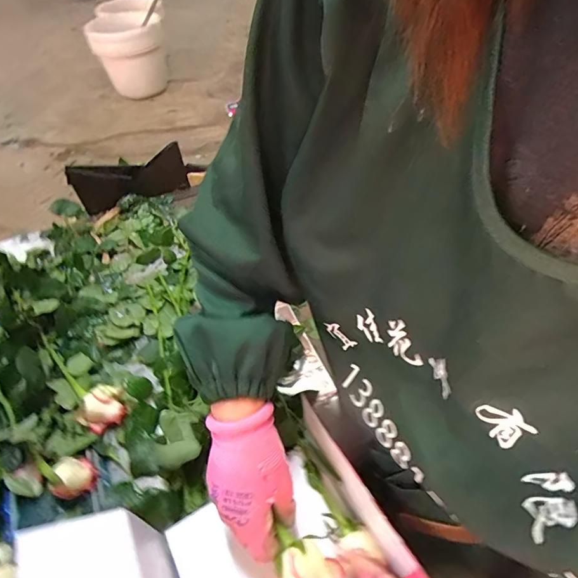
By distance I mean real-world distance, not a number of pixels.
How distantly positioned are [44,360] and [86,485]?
220 millimetres

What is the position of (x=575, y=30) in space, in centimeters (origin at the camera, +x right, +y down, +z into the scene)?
(9.2, -8.3, 12.5)

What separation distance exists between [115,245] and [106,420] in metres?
0.413

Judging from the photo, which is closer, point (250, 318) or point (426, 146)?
point (426, 146)

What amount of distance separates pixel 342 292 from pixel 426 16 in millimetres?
190

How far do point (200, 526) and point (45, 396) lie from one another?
36.5 centimetres

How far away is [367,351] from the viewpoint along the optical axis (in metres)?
0.327

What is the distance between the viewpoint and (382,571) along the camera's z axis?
337 mm

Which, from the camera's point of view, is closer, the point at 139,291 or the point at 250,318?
the point at 250,318

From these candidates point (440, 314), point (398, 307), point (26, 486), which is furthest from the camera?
point (26, 486)

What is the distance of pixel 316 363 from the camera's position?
0.634 meters

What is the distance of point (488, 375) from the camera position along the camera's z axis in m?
0.194

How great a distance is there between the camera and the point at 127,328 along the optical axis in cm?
68.5

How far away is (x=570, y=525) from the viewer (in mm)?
175

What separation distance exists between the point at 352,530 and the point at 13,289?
70.8 cm

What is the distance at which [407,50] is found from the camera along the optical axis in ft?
0.567

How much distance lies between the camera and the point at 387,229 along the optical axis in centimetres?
24.0

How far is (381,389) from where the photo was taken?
31.5 centimetres

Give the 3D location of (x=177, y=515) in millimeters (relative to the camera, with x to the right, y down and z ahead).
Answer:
(-141, 287, 493)

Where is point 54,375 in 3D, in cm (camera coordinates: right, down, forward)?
(-38.4, 14.2, 63.8)

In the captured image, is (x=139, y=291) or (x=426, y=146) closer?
(x=426, y=146)

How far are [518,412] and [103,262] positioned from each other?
0.811 m

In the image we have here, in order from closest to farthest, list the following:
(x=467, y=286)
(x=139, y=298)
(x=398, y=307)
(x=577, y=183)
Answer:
(x=577, y=183), (x=467, y=286), (x=398, y=307), (x=139, y=298)
